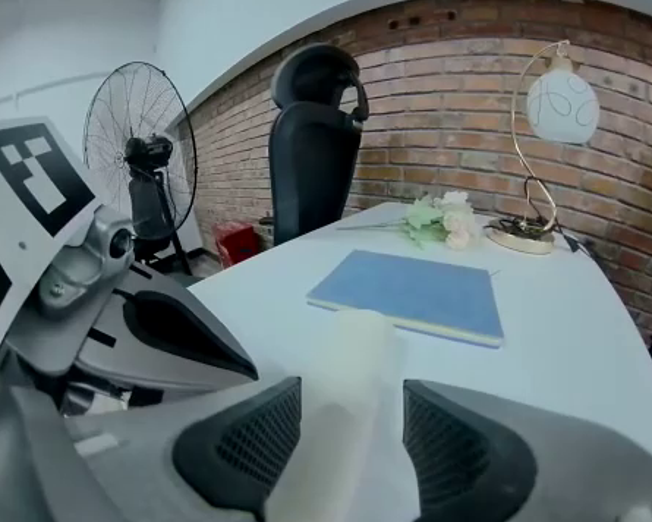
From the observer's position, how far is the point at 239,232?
135.6cm

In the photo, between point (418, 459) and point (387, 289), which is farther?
point (387, 289)

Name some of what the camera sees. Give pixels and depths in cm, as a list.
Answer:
- case (330, 414): 11.9 cm

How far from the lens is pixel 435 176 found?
63.8 cm

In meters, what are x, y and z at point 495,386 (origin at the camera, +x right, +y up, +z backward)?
(0.130, -0.098, -0.128)

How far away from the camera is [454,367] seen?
0.502 feet

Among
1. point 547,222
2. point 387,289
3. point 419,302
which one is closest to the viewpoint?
point 419,302

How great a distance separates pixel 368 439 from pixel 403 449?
2.3cm

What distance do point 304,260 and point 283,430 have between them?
0.974 ft

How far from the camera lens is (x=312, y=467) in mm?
95

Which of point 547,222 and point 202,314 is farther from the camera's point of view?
point 547,222

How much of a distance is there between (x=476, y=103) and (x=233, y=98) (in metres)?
1.319

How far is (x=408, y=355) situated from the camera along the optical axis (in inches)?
6.78

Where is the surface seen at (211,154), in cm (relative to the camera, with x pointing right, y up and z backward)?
(-89.3, 81.8, -157.5)

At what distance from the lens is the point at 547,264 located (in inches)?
10.86

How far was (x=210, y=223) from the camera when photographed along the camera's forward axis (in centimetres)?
205.5

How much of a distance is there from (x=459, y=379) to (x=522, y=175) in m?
0.642

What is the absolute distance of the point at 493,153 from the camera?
1.633 ft
